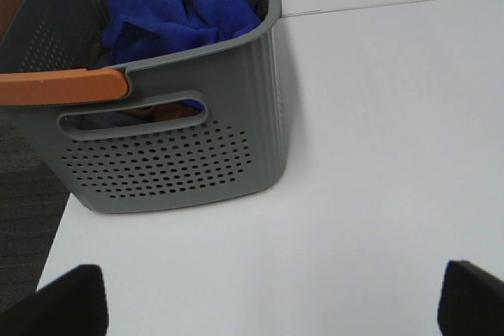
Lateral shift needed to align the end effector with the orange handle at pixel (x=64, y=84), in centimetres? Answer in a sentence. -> The horizontal offset in the image from the tool tip to the orange handle at pixel (x=64, y=84) is 14.6 centimetres to the left.
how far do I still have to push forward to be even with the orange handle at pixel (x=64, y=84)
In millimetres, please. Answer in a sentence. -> The axial distance from the jaws to the orange handle at pixel (x=64, y=84) is 211 millimetres.
